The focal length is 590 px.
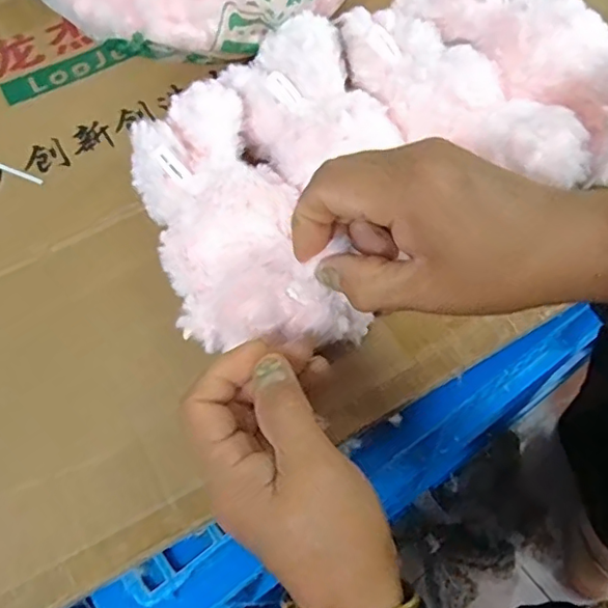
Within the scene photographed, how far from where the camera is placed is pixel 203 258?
359mm

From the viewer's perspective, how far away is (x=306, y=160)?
0.379 meters

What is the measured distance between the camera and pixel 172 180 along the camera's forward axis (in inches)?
15.30

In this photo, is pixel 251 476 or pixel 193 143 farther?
pixel 193 143

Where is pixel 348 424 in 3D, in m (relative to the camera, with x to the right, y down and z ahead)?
(0.027, 0.074, 0.360)

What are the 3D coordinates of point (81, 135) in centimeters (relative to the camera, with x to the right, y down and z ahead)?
(-18.1, -13.7, 47.8)

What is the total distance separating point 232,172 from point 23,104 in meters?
0.244

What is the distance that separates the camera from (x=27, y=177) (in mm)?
457

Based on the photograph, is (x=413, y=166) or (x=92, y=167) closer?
(x=413, y=166)

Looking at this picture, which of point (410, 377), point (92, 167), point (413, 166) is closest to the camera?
point (413, 166)

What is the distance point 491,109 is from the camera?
14.88 inches

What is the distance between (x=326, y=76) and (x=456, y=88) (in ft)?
0.292

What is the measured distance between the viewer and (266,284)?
32.5 cm

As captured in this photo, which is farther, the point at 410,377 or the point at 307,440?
the point at 410,377

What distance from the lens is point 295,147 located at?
15.27 inches

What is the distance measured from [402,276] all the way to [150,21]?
34.0cm

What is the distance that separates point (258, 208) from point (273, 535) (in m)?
0.190

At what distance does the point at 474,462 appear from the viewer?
0.833 meters

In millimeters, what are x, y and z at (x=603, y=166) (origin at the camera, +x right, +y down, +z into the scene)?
(200, -92, 394)

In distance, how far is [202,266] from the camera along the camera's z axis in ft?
1.182

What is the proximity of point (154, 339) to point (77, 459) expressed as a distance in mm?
87

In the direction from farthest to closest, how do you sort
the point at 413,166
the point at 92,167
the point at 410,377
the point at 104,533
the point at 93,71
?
the point at 93,71
the point at 92,167
the point at 410,377
the point at 104,533
the point at 413,166

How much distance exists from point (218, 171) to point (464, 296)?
0.193 m
